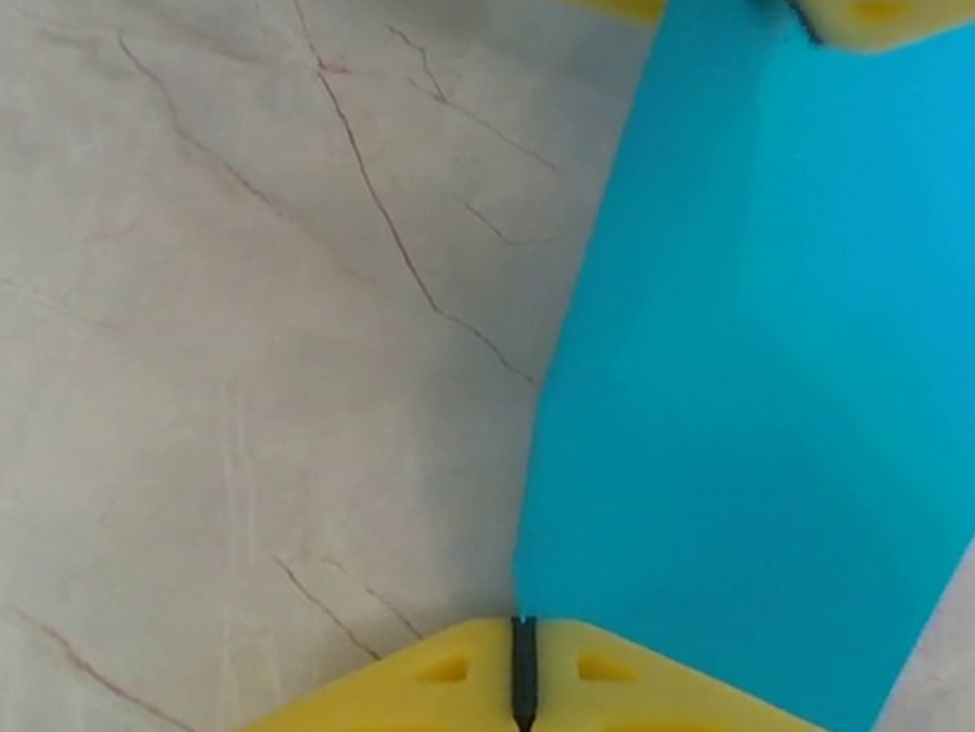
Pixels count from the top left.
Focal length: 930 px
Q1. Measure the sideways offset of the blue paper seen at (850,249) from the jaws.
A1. Maybe 3.9cm to the right.

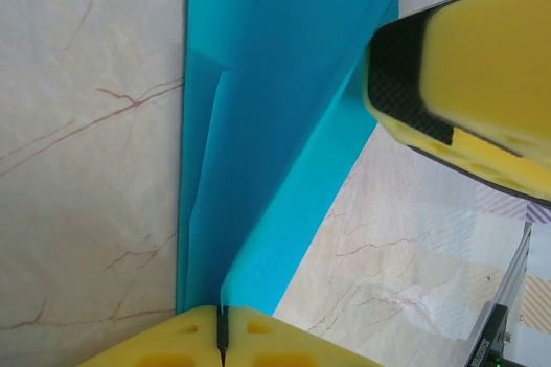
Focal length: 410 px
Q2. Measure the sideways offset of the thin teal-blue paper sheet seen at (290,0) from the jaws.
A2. Maybe 1.5cm to the right.

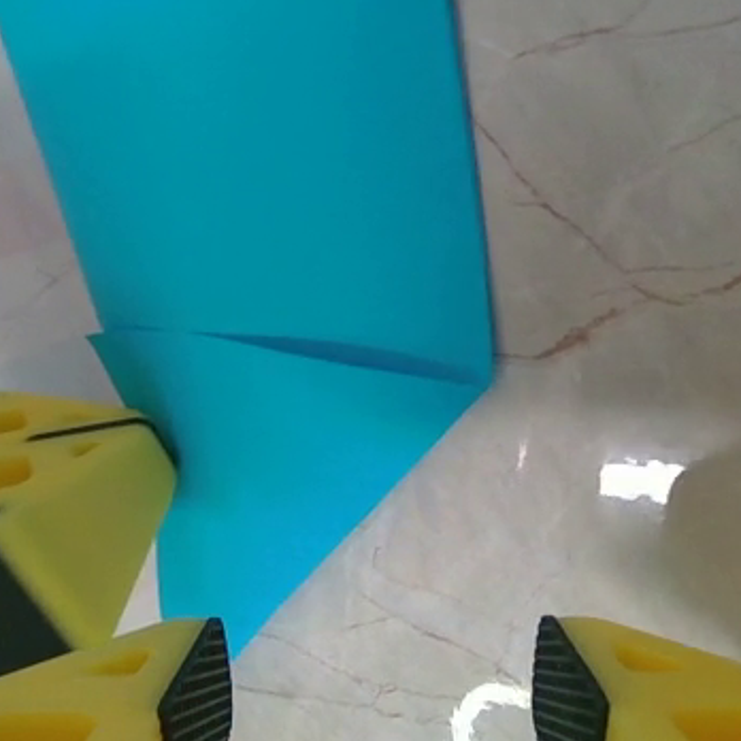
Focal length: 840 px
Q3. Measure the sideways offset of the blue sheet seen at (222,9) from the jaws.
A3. Maybe 2.1cm to the left.

